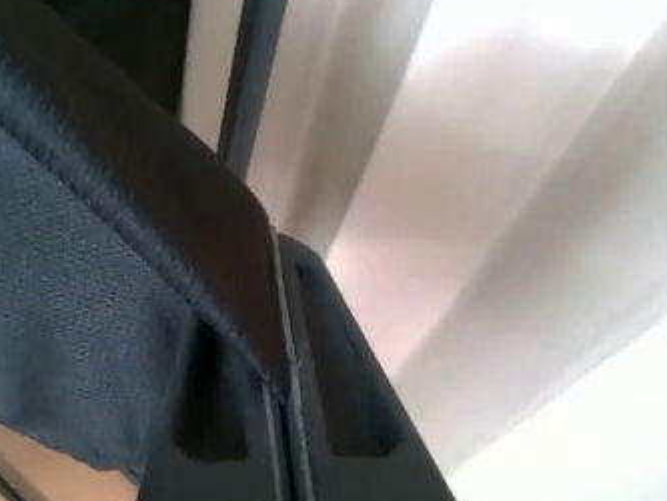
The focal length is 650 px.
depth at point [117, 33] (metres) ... 0.515
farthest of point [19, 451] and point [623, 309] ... point [19, 451]
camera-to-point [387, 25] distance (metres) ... 0.470
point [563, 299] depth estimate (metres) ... 0.559
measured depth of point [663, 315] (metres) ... 0.504
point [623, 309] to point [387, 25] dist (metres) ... 0.271
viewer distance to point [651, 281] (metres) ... 0.499
